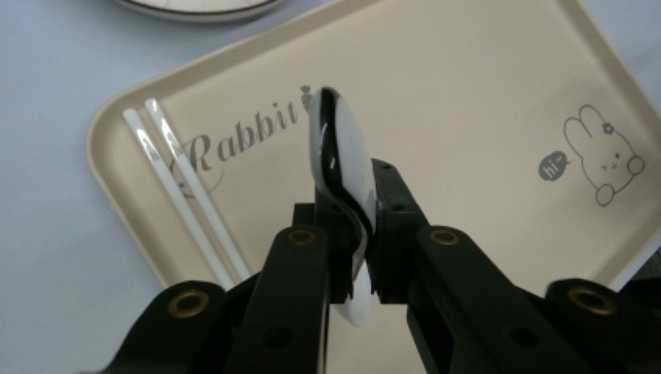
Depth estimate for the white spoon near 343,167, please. Looks like 0.08 m.
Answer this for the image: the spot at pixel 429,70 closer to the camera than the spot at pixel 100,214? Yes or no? no
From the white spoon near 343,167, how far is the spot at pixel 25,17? Approximately 0.22 m.
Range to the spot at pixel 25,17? I'd estimate 0.19 m.
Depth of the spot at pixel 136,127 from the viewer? The camera is 0.19 m from the spot at pixel 136,127.
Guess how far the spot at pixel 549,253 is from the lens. Looks like 0.24 m.
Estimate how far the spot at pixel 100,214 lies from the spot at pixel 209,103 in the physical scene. I'd say 0.08 m.
